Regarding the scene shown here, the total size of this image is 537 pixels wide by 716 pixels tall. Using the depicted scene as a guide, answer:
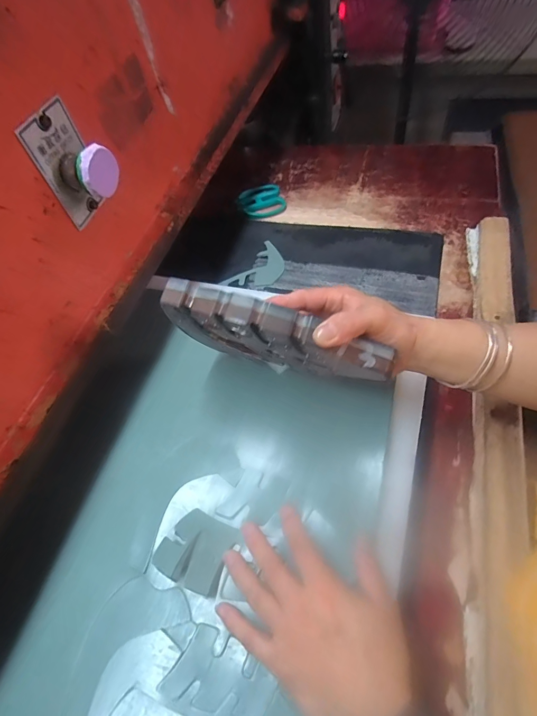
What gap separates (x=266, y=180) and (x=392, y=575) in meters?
0.670

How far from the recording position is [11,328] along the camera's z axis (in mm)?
304

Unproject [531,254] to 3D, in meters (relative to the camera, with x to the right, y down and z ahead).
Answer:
(0.887, -0.349, 1.299)

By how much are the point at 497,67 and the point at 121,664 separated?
1836 mm

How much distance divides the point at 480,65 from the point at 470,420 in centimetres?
150.3

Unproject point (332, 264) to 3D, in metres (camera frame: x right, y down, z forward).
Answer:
(0.092, -0.133, 0.551)

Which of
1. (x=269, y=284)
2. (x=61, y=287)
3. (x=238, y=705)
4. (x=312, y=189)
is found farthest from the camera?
(x=312, y=189)

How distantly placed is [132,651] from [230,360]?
0.255 meters

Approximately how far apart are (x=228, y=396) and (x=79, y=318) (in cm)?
16.3

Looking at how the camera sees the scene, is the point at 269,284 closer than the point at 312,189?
Yes

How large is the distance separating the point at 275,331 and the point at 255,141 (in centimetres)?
70.4

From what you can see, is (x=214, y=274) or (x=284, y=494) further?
(x=214, y=274)

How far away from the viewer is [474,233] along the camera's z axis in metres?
0.544

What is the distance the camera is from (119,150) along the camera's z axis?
0.396 metres

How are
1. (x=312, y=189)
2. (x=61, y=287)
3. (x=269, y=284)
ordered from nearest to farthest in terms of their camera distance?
(x=61, y=287)
(x=269, y=284)
(x=312, y=189)

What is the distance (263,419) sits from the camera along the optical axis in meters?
0.380

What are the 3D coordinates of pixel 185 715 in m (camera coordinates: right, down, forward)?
(-0.057, 0.246, 0.266)

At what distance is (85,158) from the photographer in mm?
314

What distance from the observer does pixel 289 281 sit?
0.547 metres

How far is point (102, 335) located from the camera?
0.386 m

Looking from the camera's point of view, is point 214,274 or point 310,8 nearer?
point 214,274

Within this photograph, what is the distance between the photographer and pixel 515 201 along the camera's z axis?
1.253 meters

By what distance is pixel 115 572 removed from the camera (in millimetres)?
327
